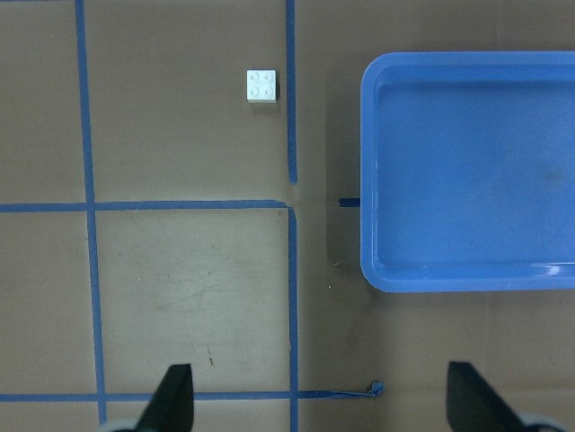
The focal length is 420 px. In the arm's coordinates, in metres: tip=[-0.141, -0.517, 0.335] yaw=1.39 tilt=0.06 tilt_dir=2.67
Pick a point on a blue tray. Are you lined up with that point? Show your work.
Blue tray: pixel (468, 132)
Going straight down, the gripper lands at: (297, 249)
Error right in the picture ≈ 0.202 m
Error up in the picture ≈ 0.134 m
Picture right, in the arm's axes = (cos(yaw), sin(yaw)) = (cos(1.39), sin(1.39)) = (0.180, 0.984)
Picture up, in the arm's axes = (-sin(yaw), cos(yaw)) = (-0.984, 0.180)
Move = error right × picture right + error up × picture up = 0.202 × (0.180, 0.984) + 0.134 × (-0.984, 0.180) = (-0.095, 0.223) m
Goal = tip + move = (-0.141, -0.517) + (-0.095, 0.223) = (-0.236, -0.294) m
Distance to move = √((-0.095)² + 0.223²) = 0.242 m
Lined up (within 0.02 m)? 0.242 ≥ 0.02, so no
